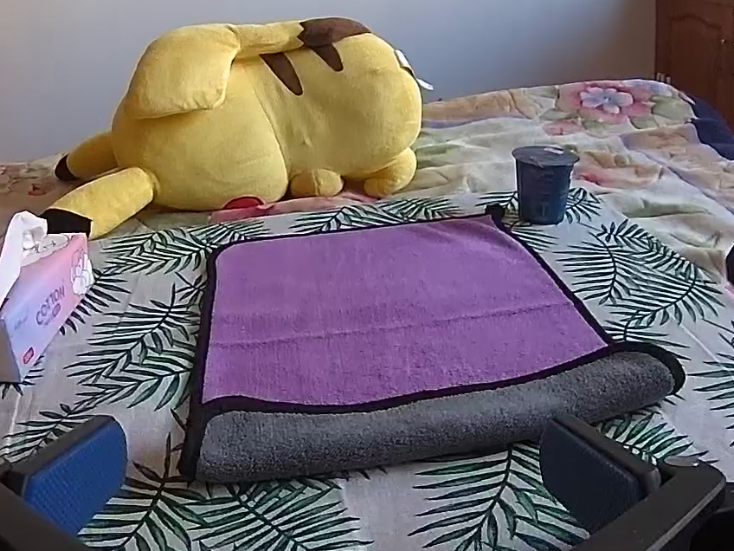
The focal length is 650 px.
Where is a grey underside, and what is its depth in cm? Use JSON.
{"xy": [242, 444], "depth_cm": 33.9}
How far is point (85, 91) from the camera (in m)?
1.666
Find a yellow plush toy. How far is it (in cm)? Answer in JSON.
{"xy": [228, 111], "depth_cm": 72.5}
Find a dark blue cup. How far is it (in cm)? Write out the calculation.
Location: (540, 166)
Opposite edges: (545, 145), (545, 224)
Apparent size = 224 - 145 = 79 px
True size ≈ 8.0 cm
Distance = focal length · true size / apparent size = 650 · 8.0 / 79 = 65.8 cm
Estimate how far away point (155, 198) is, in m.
0.732
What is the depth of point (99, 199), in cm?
67.2
